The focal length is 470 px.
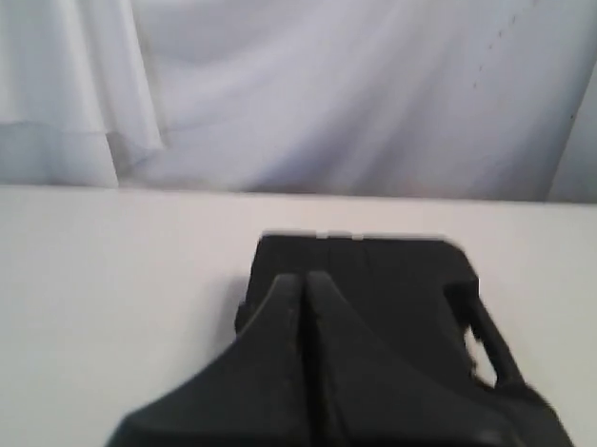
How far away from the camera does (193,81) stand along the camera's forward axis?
2.628ft

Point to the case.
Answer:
(387,289)

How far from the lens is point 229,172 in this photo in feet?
2.873

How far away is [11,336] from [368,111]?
0.627 metres

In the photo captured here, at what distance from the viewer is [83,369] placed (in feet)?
1.323

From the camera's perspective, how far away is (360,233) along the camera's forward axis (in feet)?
2.029

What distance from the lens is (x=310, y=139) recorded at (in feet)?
2.781

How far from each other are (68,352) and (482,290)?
410 mm

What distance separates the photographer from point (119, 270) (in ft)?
1.751

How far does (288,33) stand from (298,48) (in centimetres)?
2.7

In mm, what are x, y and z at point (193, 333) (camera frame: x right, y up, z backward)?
(-97, -102, -443)

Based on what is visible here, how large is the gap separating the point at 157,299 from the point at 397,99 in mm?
545

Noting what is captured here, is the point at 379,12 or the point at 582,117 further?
the point at 582,117

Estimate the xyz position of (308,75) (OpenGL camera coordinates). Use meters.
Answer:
(0.018, 0.255, -0.796)

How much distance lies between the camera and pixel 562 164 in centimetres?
88.3

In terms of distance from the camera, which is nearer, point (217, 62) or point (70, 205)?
point (70, 205)

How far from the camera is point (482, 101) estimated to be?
2.713 ft

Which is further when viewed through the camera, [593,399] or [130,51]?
[130,51]
